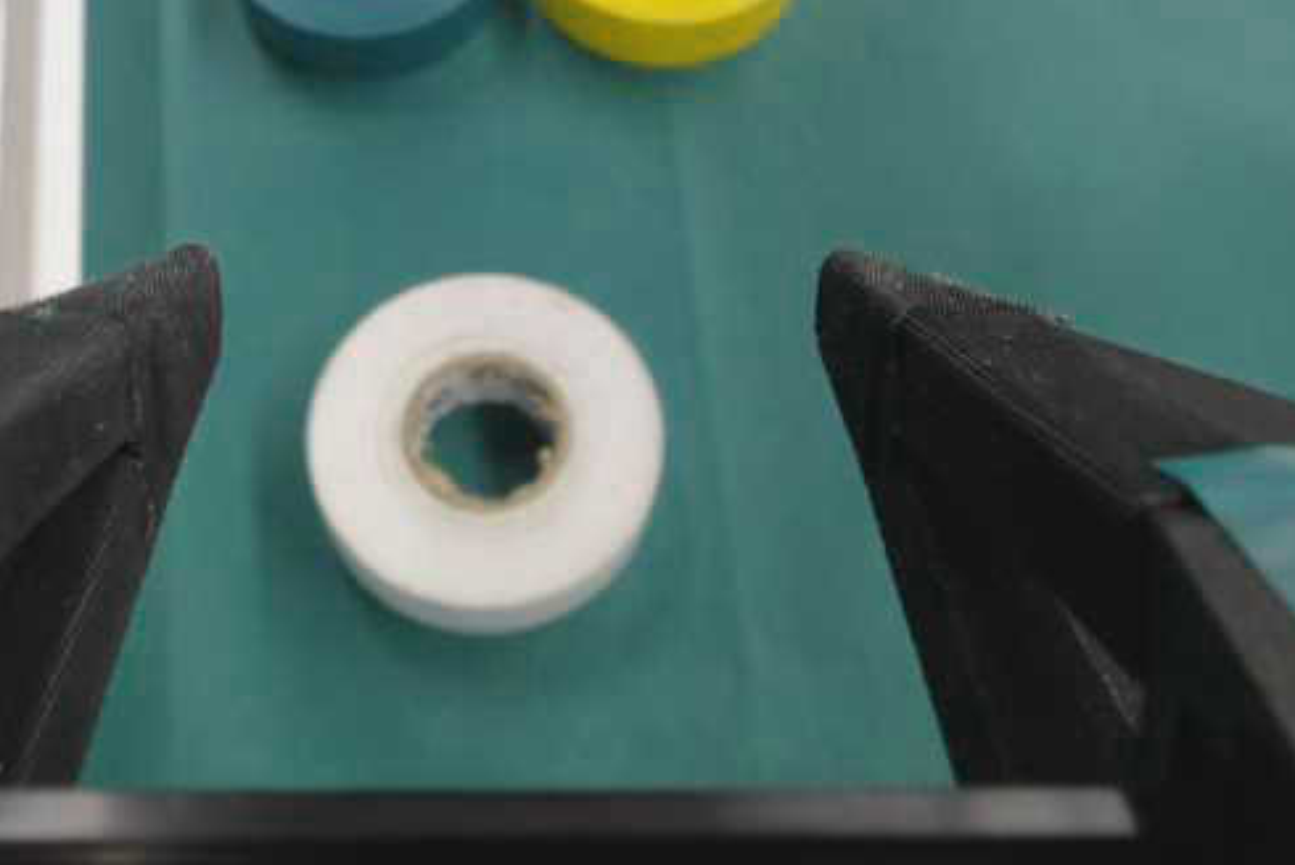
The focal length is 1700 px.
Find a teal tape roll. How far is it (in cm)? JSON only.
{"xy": [376, 11], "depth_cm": 42.7}
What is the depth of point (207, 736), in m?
0.35
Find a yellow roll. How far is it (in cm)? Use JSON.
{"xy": [635, 3], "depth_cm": 43.0}
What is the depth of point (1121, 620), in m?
0.10
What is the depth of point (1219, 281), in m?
0.41
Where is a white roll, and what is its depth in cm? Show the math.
Location: (463, 562)
Opposite edges: (484, 276), (484, 633)
Apparent span = 633 - 276 = 357 px
Real span ~ 8.1 cm
Distance from the camera = focal length * real span / apparent span = 1700 * 8.1 / 357 = 38.6 cm
